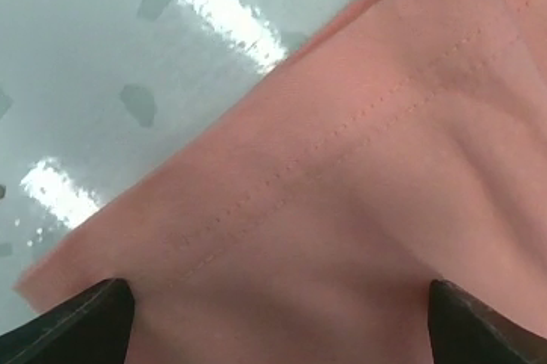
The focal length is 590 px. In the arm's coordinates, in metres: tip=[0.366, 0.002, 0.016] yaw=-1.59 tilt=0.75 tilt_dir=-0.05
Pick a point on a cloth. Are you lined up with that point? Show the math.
Cloth: pixel (535, 123)
Where the gripper would land if it went straight down: (276, 289)
Gap right in the image ≈ 0.066 m
Gap up in the image ≈ 0.044 m
Image right, in the arm's axes = (cos(yaw), sin(yaw)) = (cos(-1.59), sin(-1.59)) = (-0.019, -1.000)
Image up, in the arm's axes = (-sin(yaw), cos(yaw)) = (1.000, -0.019)
Move = gap right × image right + gap up × image up = 0.066 × (-0.019, -1.000) + 0.044 × (1.000, -0.019) = (0.043, -0.067) m
Target = tip + move = (0.366, 0.002) + (0.043, -0.067) = (0.409, -0.065) m
Distance to move = √(0.043² + (-0.067)²) = 0.080 m
Lined up (within 0.02 m)? 0.080 ≥ 0.02, so no
